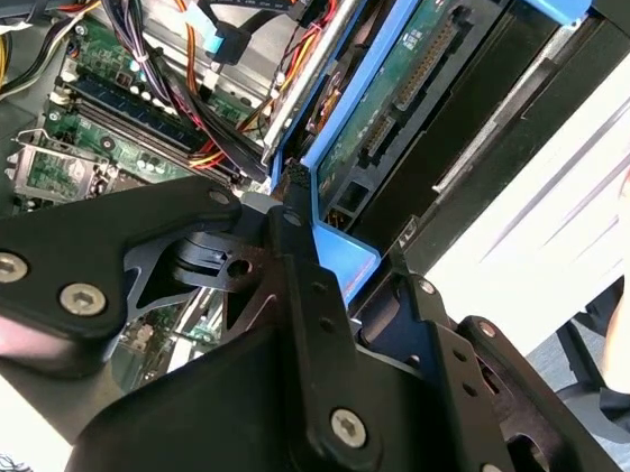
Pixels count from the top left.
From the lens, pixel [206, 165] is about 0.298 m away.
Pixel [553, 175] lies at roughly 0.397 m from the camera.
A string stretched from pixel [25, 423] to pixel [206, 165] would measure 0.251 m.
